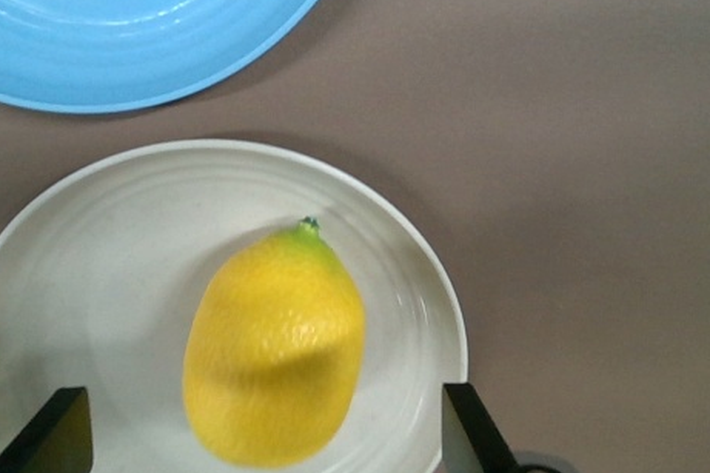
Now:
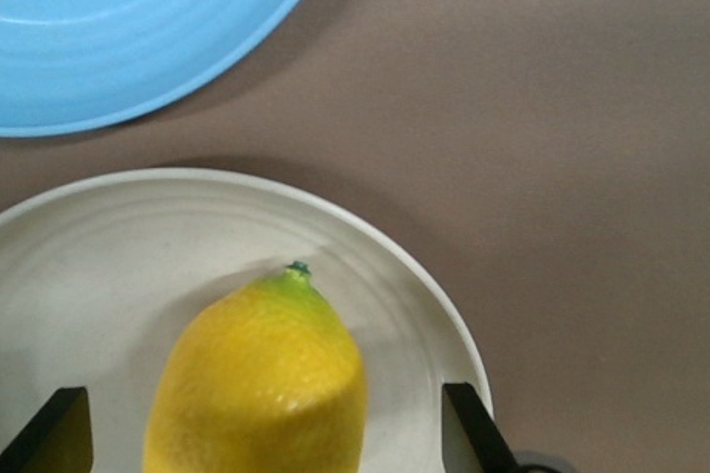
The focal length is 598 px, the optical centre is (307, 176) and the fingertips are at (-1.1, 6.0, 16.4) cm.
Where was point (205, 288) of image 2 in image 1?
[230, 241]
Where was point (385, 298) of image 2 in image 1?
[380, 251]
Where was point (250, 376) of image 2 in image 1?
[270, 308]
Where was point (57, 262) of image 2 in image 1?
[106, 220]
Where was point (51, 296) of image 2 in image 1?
[100, 248]
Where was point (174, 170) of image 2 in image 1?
[205, 141]
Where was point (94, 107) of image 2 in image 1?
[140, 90]
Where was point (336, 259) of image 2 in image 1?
[339, 219]
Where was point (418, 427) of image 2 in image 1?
[405, 362]
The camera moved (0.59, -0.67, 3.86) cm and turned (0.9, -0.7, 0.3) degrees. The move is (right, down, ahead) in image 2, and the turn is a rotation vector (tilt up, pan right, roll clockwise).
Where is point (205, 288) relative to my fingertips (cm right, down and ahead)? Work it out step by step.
Same point in image 1: (230, 241)
Lens distortion: small
With the camera's turn undone = (230, 241) rotated by (-0.9, 0.7, -0.3) degrees = (238, 251)
Parallax in y = 251 - 288 = -37 px
Pixels from centre = 251 - 176 = 75 px
Depth = (focal length * move down - pixels from centre * move ahead) / parallax = (598 * (-0.67) - 75 * 3.86) / (-37) = (-400.66 - 289.5) / (-37) = -690.16 / (-37) = 18.7 cm
Right of the camera = (x - centre x) * depth / focal length = (205 - 307) * 18.7 / 598 = -3.2 cm
Down from the camera = (y - centre y) * depth / focal length = (288 - 176) * 18.7 / 598 = 3.5 cm
From the fingertips = (right, down, depth) - fingertips = (-3.2, 3.5, 18.7) - (-1.1, 6.0, 16.4) = (-2.1, -2.5, 2.3) cm
Between the fingers? no
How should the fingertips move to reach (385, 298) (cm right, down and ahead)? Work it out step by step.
Same point in image 1: (380, 251)
Lens distortion: small
With the camera's turn undone = (380, 251) rotated by (-0.9, 0.7, -0.3) degrees = (388, 260)
Parallax in y = 260 - 298 = -38 px
Pixels from centre = 260 - 176 = 84 px
Depth = (focal length * move down - pixels from centre * move ahead) / parallax = (598 * (-0.67) - 84 * 3.86) / (-38) = (-400.66 - 324.24) / (-38) = -724.9 / (-38) = 19.1 cm
Right of the camera = (x - centre x) * depth / focal length = (385 - 307) * 19.1 / 598 = 2.5 cm
Down from the camera = (y - centre y) * depth / focal length = (298 - 176) * 19.1 / 598 = 3.9 cm
From the fingertips = (right, down, depth) - fingertips = (2.5, 3.9, 19.1) - (-1.1, 6.0, 16.4) = (3.6, -2.1, 2.7) cm
Between the fingers? no
